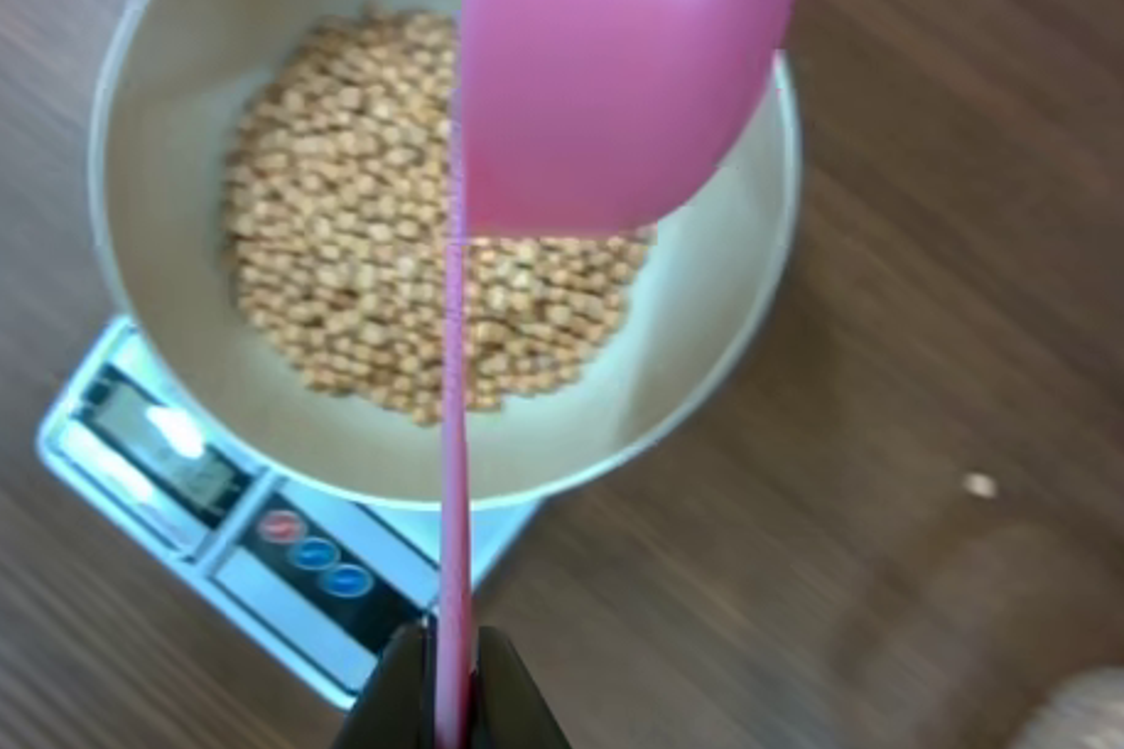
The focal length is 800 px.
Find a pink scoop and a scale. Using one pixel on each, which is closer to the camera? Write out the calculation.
Pink scoop: at (622, 20), depth ~ 10.8 cm
Scale: at (310, 566), depth ~ 26.8 cm
Compare the depths: 10.8 < 26.8
Closer to the camera: pink scoop
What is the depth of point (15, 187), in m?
0.298
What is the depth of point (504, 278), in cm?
23.4
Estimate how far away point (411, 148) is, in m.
0.229
